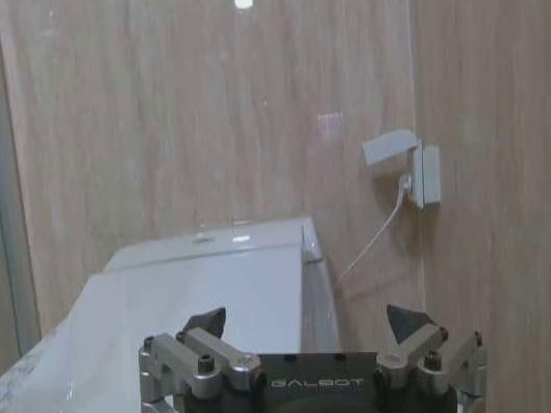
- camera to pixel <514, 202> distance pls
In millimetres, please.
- Roughly 414 mm.
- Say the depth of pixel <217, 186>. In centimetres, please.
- 87.4 cm or so.
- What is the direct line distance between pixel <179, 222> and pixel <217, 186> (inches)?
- Just about 4.7 in.
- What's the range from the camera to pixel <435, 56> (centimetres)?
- It's about 66.1 cm away.
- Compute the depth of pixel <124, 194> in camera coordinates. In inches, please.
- I'd say 35.0 in.
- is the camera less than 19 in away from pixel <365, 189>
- No
